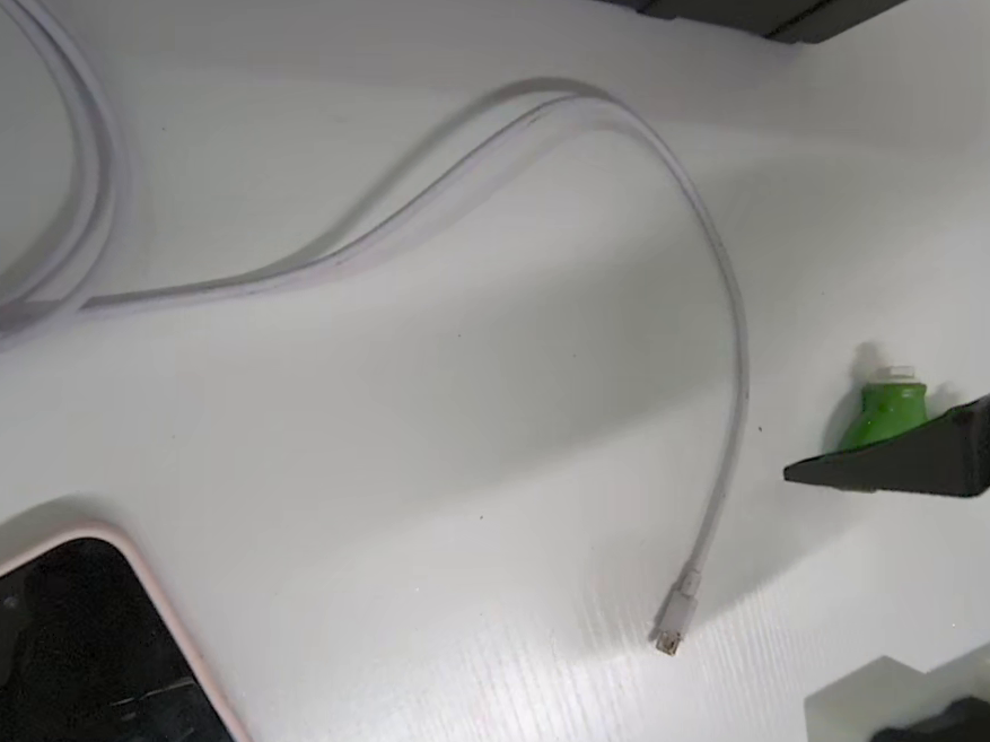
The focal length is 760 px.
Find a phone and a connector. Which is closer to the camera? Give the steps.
Phone: pixel (34, 729), depth: about 19.6 cm
Connector: pixel (674, 620), depth: about 30.2 cm
Depths: 19.6 < 30.2
Closer to the camera: phone
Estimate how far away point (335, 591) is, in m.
0.240
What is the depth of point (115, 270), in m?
0.214
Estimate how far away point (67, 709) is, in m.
0.199
